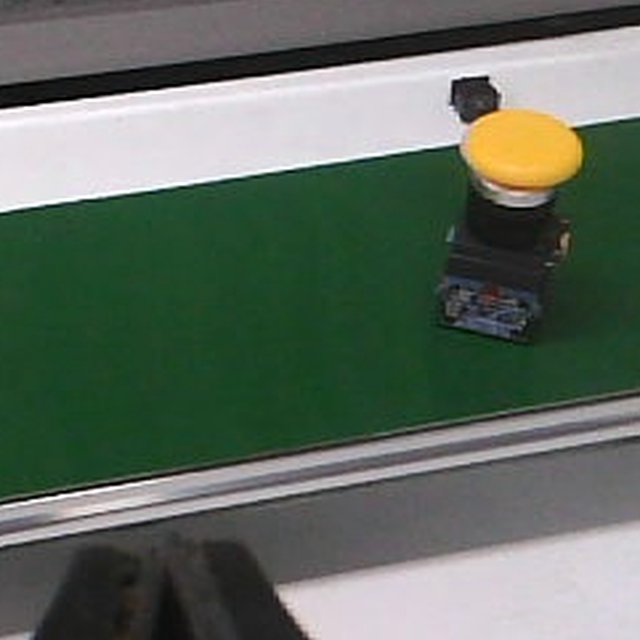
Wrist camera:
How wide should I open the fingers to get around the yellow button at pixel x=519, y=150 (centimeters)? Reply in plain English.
Looks like 3.7 centimetres.
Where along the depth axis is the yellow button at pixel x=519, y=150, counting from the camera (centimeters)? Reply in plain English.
42.1 centimetres.
